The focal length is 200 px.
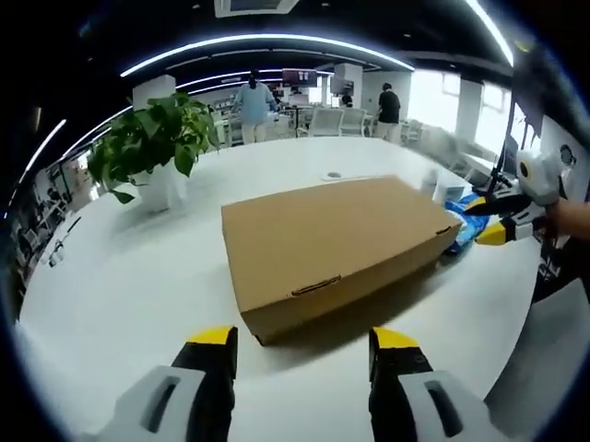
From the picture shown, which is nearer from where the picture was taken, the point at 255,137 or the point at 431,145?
the point at 255,137

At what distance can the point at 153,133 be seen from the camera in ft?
0.773

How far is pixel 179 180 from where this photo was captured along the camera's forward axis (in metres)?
0.419

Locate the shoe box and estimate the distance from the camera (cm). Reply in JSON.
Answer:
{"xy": [333, 247], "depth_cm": 17.5}

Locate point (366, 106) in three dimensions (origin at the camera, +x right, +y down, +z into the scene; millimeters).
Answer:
(1928, -4163, 4769)

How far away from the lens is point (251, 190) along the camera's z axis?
0.469 m

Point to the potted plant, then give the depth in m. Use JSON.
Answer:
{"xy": [152, 147], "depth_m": 0.276}

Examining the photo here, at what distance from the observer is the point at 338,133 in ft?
7.541

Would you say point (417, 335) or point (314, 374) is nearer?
point (314, 374)

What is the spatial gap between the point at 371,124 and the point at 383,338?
352.1 cm

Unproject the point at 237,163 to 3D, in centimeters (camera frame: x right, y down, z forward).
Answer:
(-24.7, -28.3, 64.8)

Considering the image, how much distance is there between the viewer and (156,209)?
40.4 cm

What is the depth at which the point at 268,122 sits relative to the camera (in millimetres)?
2463

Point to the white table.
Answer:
(120, 295)

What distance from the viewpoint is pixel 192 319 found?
20.6 centimetres

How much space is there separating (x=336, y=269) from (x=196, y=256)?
24.8 cm

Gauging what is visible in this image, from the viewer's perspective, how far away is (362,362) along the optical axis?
17.2 centimetres

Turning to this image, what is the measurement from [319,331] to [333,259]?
0.097 metres

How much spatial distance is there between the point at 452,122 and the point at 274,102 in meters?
3.866

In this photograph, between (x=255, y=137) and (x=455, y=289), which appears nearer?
(x=455, y=289)
